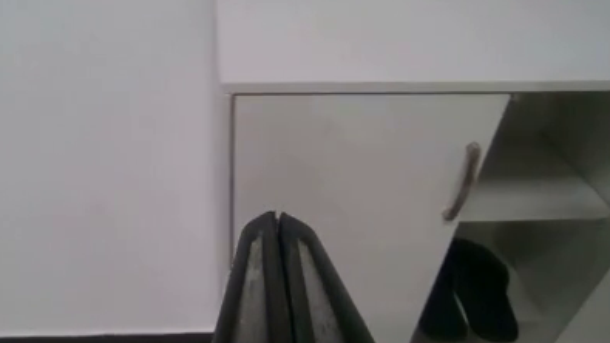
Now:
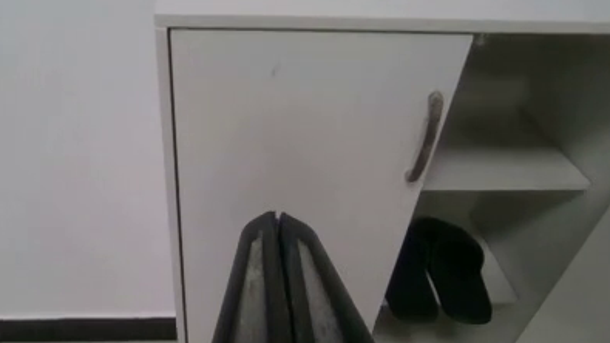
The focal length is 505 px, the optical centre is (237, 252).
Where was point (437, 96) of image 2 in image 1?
[475, 146]
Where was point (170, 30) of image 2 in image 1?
[235, 96]
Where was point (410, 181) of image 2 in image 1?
[447, 219]
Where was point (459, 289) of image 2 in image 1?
[487, 309]
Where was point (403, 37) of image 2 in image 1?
[445, 97]
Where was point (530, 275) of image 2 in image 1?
[556, 296]
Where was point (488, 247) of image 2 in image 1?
[515, 270]
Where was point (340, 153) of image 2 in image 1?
[383, 197]
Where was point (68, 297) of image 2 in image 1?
[106, 314]
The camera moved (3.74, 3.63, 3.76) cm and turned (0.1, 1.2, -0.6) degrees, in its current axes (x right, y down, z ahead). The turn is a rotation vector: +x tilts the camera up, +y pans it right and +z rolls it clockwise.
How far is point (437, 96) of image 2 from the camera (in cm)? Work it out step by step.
Match in image 1: (475, 146)
Lens distortion: small
With the camera's turn undone = (475, 146) rotated by (-0.1, -1.2, 0.6) degrees = (463, 150)
Parallax in y = 150 - 96 = 54 px
Pixels from centre = 150 - 252 = -102 px
Depth = (focal length * move down - pixels from centre * move ahead) / parallax = (505 * 3.63 - (-102) * 3.76) / 54 = (1833.15 - (-383.52)) / 54 = 2216.67 / 54 = 41.0 cm
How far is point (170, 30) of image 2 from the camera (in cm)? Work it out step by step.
Match in image 1: (235, 96)
Lens distortion: small
With the camera's turn undone = (235, 96) rotated by (-0.1, -1.2, 0.6) degrees = (226, 97)
Parallax in y = 97 - 30 = 67 px
Pixels from centre = 97 - 252 = -155 px
Depth = (focal length * move down - pixels from centre * move ahead) / parallax = (505 * 3.63 - (-155) * 3.76) / 67 = (1833.15 - (-582.8)) / 67 = 2415.95 / 67 = 36.1 cm
